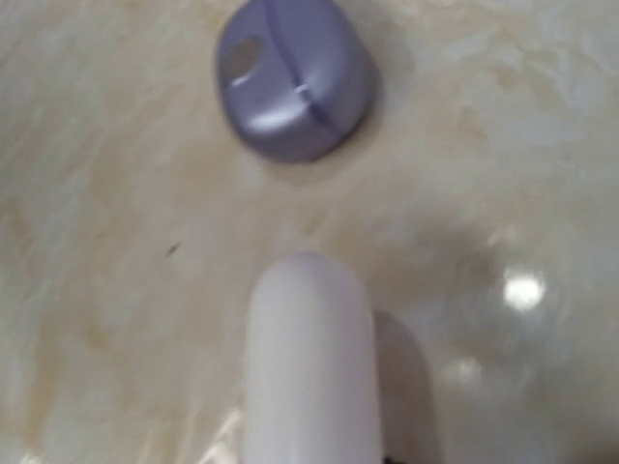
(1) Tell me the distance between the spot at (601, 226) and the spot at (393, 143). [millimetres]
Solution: roughly 62mm
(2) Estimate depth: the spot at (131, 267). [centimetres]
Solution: Roughly 17.8cm from the viewpoint.
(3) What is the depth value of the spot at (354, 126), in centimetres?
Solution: 15.0cm, roughly.
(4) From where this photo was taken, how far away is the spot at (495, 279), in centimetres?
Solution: That's 11.5cm.
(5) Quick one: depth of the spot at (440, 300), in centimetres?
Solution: Its depth is about 12.0cm.
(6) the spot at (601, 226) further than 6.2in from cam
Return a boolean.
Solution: false
